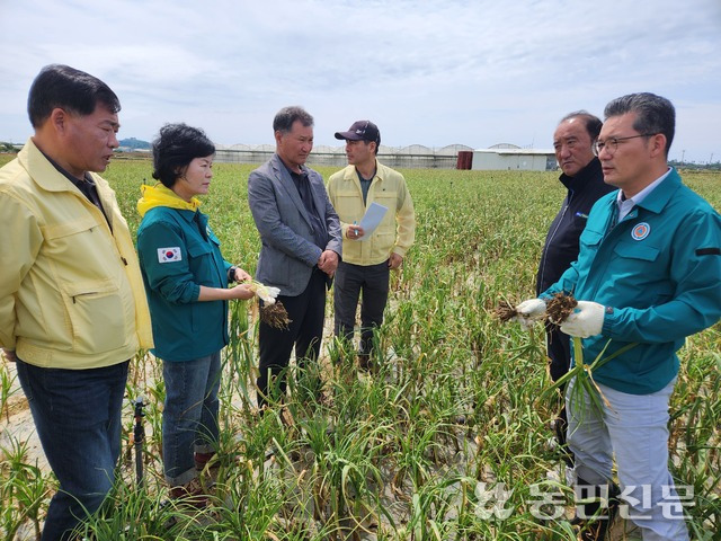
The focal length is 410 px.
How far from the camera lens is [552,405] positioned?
2.64 meters

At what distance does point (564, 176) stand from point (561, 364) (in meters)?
1.19

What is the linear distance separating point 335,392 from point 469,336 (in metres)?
1.23

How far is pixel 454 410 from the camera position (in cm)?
242

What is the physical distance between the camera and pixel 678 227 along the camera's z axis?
1602mm

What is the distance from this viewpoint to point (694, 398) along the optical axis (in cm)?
267

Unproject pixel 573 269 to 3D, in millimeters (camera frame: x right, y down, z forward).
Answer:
(1145, -3, 2219)

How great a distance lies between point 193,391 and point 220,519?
2.07 ft

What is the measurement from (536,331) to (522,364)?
0.64 metres

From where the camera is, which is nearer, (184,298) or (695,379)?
(184,298)

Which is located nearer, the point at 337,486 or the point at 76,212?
the point at 76,212

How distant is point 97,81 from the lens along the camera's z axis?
154cm

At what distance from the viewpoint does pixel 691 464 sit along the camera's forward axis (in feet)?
7.33

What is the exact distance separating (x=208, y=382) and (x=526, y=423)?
1825 mm

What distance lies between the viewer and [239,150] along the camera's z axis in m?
62.8

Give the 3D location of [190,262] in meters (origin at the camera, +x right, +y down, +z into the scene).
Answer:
(-0.87, -0.04, 2.12)

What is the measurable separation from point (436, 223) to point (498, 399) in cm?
610

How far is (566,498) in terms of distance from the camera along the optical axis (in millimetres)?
2053

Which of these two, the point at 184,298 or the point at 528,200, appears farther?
the point at 528,200

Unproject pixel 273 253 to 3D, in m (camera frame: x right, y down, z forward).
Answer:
(-0.60, -0.12, 2.82)

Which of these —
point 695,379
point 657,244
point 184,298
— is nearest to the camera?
point 657,244

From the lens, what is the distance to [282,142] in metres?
2.76

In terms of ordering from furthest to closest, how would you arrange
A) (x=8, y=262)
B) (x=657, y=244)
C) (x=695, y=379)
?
(x=695, y=379) > (x=657, y=244) > (x=8, y=262)
